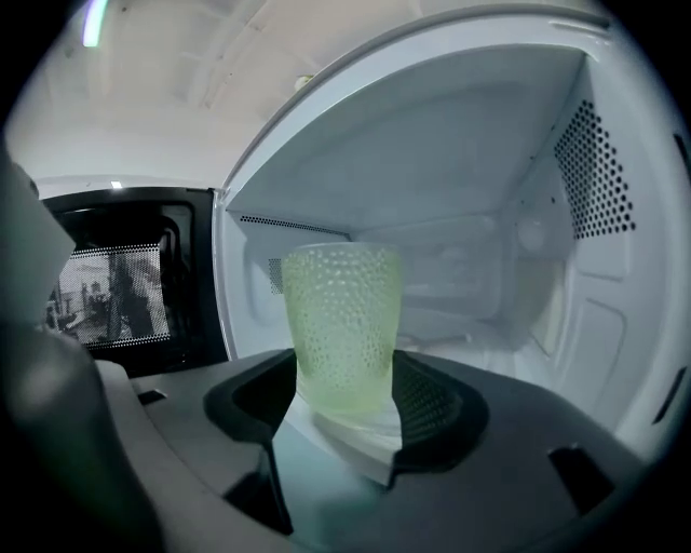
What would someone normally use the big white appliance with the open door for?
It looks like a microwave, which is normally used for heating food and drinks.
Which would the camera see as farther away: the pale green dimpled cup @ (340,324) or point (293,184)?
point (293,184)
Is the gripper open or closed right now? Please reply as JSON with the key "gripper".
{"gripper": "closed around an object"}
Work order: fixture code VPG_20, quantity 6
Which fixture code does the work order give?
VPG_20
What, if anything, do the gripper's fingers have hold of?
A pale green textured cup
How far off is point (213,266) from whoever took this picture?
15.2 centimeters
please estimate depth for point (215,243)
15.2 centimeters
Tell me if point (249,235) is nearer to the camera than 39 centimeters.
yes
